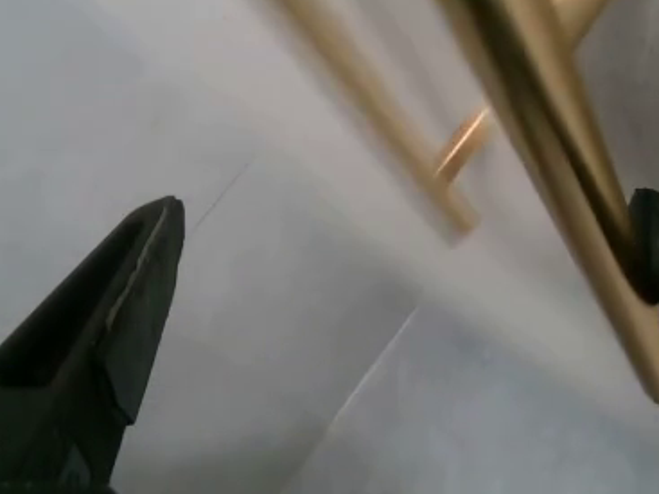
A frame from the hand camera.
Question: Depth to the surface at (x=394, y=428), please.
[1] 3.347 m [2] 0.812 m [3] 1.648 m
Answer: [2] 0.812 m

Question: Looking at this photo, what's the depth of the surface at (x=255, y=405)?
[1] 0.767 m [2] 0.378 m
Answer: [1] 0.767 m

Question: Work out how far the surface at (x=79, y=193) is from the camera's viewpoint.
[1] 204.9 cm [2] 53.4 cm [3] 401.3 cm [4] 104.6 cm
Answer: [2] 53.4 cm

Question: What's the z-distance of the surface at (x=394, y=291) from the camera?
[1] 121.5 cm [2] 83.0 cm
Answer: [2] 83.0 cm

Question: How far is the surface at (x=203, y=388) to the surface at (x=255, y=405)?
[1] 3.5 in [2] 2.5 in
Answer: [1] 3.5 in

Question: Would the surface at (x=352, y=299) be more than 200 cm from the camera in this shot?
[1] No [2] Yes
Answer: [1] No

